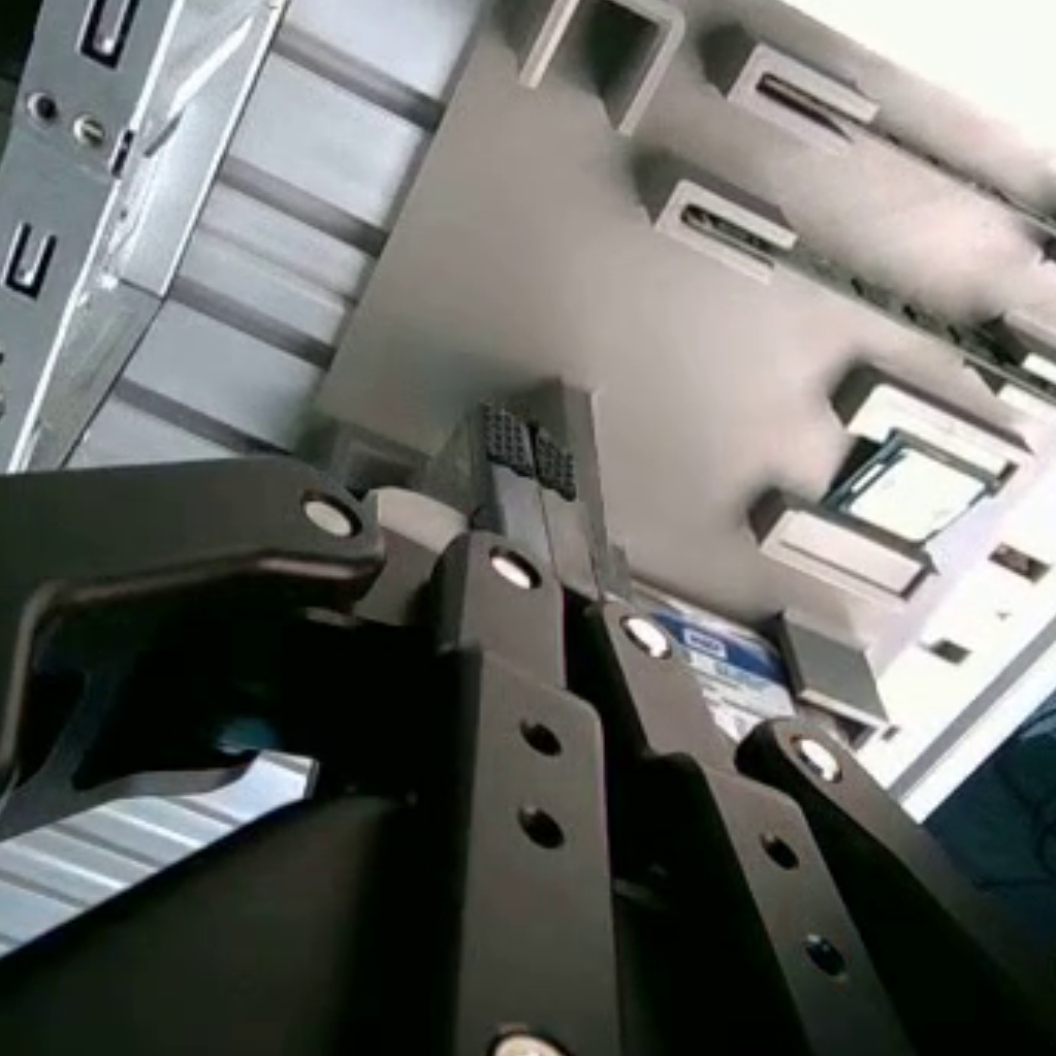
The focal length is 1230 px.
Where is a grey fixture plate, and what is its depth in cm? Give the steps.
Location: (524, 267)
Endpoints: (632, 560), (886, 67)
Apparent size = sqrt((886 - 632)**2 + (560 - 67)**2) = 555 px
Real size ~ 16.2 cm
Distance = focal length * real size / apparent size = 1230 * 16.2 / 555 = 35.9 cm
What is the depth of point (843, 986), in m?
0.084
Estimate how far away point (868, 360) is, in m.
0.363
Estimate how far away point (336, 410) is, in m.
0.381
